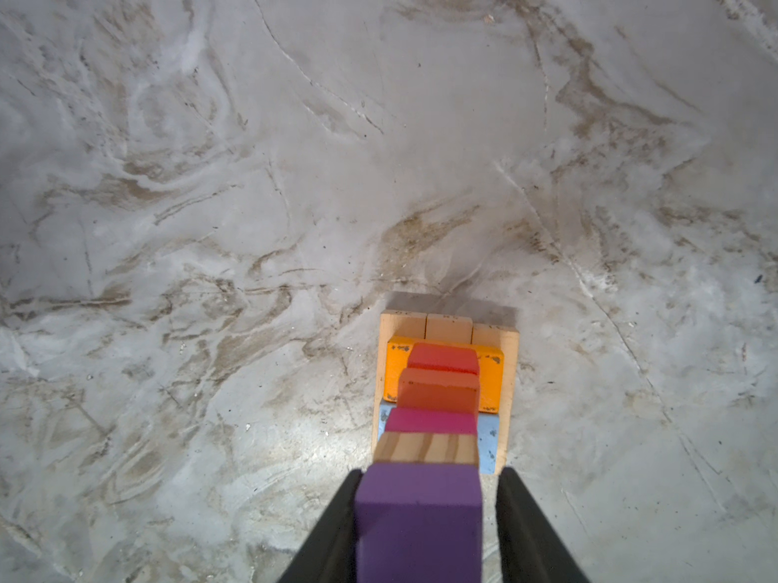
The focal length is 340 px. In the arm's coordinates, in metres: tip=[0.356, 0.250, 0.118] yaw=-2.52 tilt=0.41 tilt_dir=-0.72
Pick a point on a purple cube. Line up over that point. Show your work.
Purple cube: pixel (420, 528)
Where the gripper would land: (428, 487)
Error right in the image ≈ 0.000 m
Error up in the image ≈ 0.003 m
Image right, in the arm's axes = (cos(yaw), sin(yaw)) = (cos(-2.52), sin(-2.52)) = (-0.813, -0.582)
Image up, in the arm's axes = (-sin(yaw), cos(yaw)) = (0.582, -0.813)
Move = error right × image right + error up × image up = 0.000 × (-0.813, -0.582) + 0.003 × (0.582, -0.813) = (0.002, -0.002) m
Goal = tip + move = (0.356, 0.250) + (0.002, -0.002) = (0.358, 0.248) m
Distance to move = √(0.002² + (-0.002)²) = 0.003 m
Lined up to begin with (within 0.02 m)? 0.003 < 0.02, so yes
